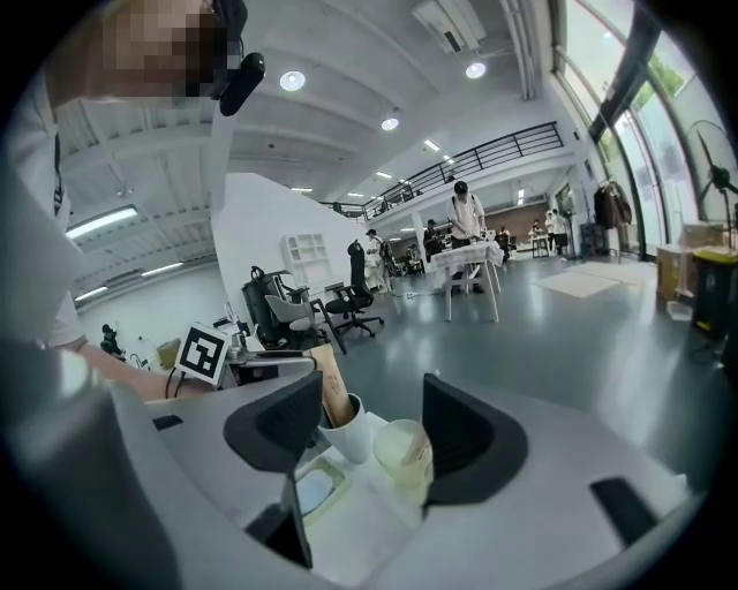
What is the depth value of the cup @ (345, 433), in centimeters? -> 21 cm.
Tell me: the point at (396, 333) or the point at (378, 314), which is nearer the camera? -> The point at (396, 333).
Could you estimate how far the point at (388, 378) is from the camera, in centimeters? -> 114 cm.
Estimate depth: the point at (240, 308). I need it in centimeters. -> 236 cm.
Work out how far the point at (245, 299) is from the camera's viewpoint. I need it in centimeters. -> 237 cm.
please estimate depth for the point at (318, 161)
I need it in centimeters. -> 622 cm.
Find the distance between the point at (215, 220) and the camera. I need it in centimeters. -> 213 cm.
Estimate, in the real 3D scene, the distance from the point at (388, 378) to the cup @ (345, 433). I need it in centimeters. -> 102 cm.
